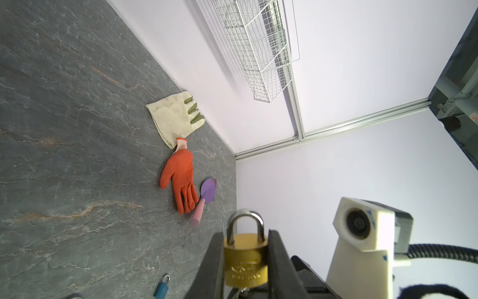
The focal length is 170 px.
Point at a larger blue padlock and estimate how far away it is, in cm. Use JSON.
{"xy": [163, 287], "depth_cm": 35.7}
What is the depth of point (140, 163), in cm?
39.0
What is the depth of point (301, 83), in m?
0.66
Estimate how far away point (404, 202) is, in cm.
64.4
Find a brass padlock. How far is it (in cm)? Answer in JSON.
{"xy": [244, 246], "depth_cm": 7.9}
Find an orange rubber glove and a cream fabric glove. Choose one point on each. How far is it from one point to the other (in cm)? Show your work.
Orange rubber glove: at (178, 168), depth ≈ 47.3 cm
Cream fabric glove: at (178, 118), depth ≈ 54.6 cm
Gap across the image ≈ 14.6 cm
Depth gap = 54.6 - 47.3 = 7.3 cm
Straight-line distance = √(gap across the image² + depth gap²) = √(14.6² + 7.3²) = 16.3 cm
